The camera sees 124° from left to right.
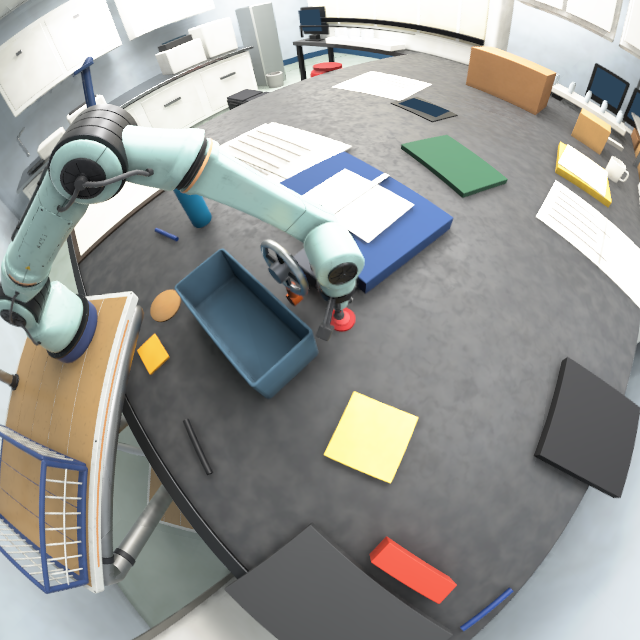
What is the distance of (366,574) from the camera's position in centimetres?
38.8

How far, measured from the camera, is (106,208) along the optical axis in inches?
39.82

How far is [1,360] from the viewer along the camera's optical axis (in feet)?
4.278

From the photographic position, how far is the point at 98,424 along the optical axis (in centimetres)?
44.9

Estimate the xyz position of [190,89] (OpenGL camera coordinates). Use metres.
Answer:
(-1.651, 2.939, -2.691)

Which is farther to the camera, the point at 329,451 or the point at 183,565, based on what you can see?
the point at 183,565

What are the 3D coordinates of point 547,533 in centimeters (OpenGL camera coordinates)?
(48.7, -45.7, -37.6)

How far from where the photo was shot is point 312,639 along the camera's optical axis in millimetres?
322

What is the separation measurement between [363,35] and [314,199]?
275.8cm

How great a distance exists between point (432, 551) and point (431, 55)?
10.952 ft

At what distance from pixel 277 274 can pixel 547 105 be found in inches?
96.21

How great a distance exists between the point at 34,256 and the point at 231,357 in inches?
16.07

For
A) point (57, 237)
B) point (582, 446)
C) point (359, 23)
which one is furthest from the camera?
point (359, 23)

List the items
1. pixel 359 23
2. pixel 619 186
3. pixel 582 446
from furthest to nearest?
pixel 359 23, pixel 619 186, pixel 582 446

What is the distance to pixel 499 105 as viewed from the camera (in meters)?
1.213

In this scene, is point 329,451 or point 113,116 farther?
point 329,451

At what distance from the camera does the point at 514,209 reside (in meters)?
0.782

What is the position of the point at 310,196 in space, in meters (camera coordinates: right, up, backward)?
(-0.027, 0.351, -0.788)

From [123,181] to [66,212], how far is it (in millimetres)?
103

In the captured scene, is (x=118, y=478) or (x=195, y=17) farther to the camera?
(x=195, y=17)

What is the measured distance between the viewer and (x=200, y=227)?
85.2cm

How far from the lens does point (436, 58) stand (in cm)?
176.0

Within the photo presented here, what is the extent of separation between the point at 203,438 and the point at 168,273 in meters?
0.492
